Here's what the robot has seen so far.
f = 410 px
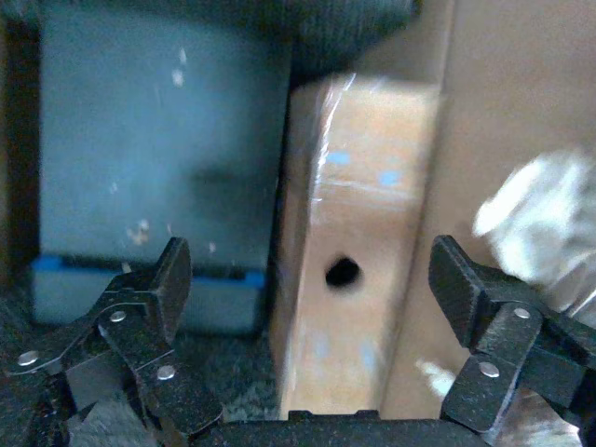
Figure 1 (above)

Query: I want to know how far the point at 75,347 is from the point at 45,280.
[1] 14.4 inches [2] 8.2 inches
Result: [2]
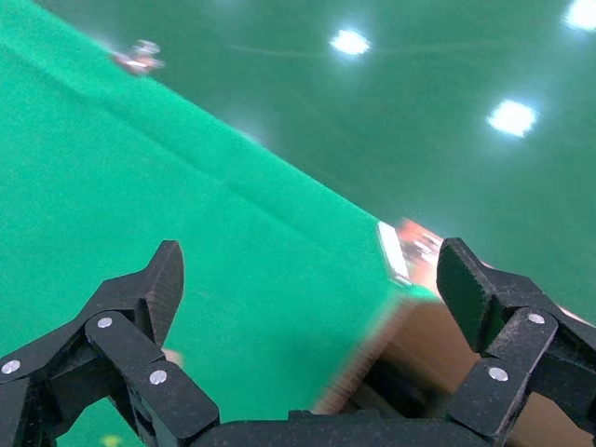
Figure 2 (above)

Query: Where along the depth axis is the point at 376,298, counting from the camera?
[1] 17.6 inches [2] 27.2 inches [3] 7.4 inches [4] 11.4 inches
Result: [1]
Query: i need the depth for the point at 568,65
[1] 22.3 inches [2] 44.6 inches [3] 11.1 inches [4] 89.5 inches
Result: [1]
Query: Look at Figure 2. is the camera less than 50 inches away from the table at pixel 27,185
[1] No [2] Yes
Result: [2]
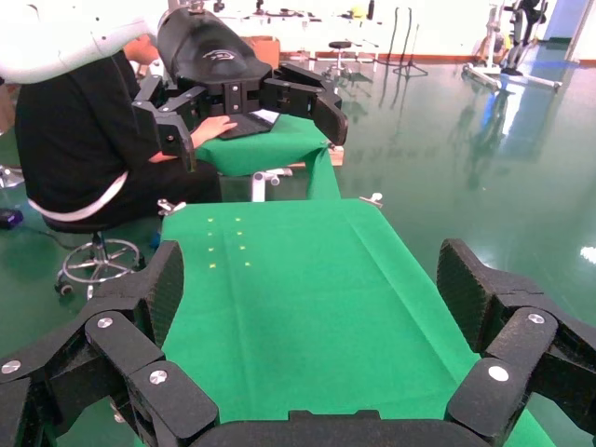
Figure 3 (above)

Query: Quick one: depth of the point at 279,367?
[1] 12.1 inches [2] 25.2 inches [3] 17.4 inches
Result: [2]
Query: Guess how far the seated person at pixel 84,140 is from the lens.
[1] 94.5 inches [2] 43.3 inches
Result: [2]
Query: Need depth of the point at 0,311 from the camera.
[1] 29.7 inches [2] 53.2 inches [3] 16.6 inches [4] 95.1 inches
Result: [2]
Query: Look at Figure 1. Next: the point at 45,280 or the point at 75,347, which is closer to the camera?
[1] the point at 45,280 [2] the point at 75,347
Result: [2]
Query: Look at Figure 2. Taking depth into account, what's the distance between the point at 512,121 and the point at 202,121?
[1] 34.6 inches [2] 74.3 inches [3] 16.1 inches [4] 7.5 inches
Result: [3]
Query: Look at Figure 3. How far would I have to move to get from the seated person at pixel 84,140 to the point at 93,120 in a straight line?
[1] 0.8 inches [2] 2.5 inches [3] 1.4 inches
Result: [2]
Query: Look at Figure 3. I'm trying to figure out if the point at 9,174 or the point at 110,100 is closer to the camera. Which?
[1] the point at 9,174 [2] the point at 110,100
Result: [2]
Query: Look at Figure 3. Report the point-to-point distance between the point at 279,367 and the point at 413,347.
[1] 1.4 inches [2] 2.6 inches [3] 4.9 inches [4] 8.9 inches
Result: [4]
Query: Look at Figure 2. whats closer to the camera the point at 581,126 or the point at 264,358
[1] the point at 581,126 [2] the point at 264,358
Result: [2]
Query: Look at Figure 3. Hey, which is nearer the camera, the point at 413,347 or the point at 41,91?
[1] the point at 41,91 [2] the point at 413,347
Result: [2]
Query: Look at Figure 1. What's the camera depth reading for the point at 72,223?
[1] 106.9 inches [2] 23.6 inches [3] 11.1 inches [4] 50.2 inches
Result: [3]
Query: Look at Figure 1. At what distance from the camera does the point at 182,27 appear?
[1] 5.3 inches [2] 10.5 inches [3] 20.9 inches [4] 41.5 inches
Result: [2]
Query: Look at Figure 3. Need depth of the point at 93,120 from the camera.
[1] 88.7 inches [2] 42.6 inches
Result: [2]
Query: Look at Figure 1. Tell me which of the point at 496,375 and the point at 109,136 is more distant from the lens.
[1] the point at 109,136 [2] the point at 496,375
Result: [1]
